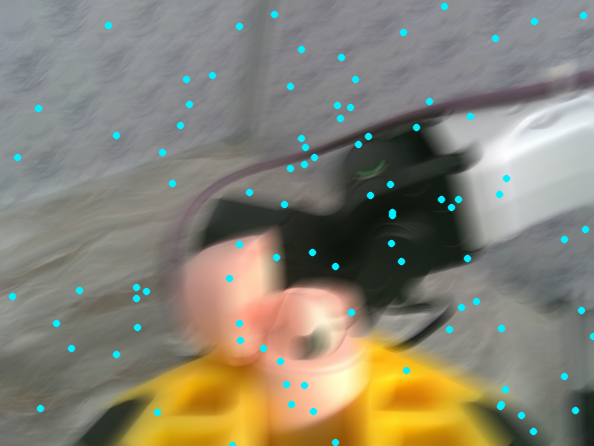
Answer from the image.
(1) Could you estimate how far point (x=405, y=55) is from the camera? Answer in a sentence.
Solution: I'd say 24.0 inches.
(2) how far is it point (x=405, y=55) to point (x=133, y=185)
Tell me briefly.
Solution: Somewhere around 19.6 inches.
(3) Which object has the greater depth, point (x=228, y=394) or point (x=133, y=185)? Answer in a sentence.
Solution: It would be point (x=133, y=185).
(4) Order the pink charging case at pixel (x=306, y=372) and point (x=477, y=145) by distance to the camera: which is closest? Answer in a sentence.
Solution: The pink charging case at pixel (x=306, y=372) is closest.
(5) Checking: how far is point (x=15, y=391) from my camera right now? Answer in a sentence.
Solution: It's 12.3 inches away.
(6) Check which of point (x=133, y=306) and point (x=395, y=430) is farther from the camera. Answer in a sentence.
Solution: Point (x=133, y=306) lies farther out.
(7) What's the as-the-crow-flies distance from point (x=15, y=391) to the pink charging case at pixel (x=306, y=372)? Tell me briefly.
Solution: approx 14.8 inches
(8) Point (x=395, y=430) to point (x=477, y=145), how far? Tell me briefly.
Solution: Estimated: 5.0 inches.
